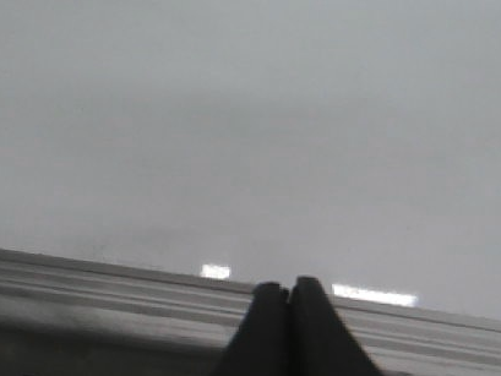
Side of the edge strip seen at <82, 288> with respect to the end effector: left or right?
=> left
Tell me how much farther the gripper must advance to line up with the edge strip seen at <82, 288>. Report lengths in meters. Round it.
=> 0.04
